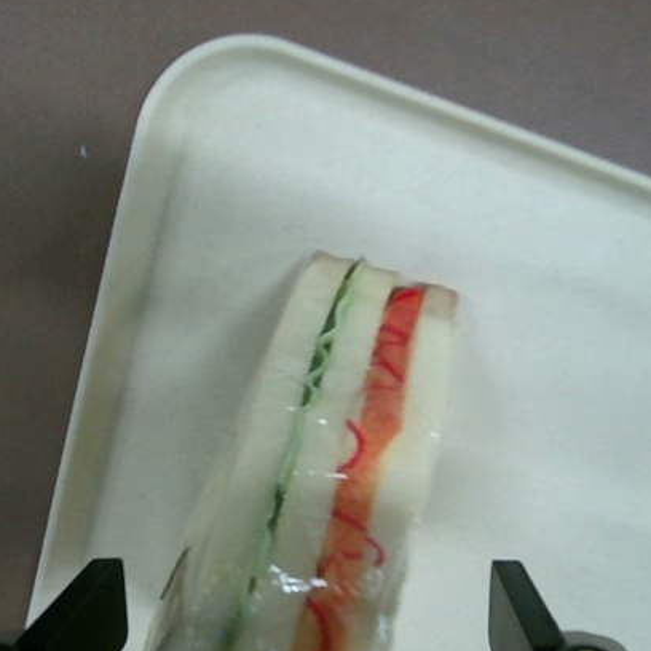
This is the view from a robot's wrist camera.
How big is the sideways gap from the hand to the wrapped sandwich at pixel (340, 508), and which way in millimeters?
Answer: Right by 8 mm.
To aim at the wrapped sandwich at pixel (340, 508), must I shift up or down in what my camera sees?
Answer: Up.
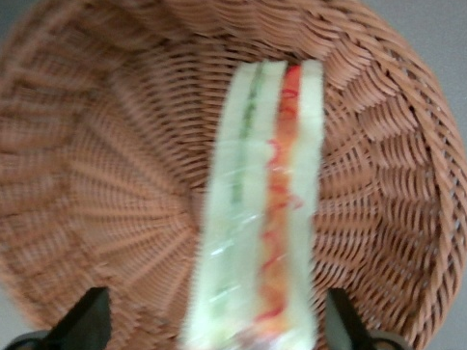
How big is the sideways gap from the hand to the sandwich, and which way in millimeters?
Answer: Right by 17 mm.
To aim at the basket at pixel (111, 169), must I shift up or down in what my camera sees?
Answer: Up.
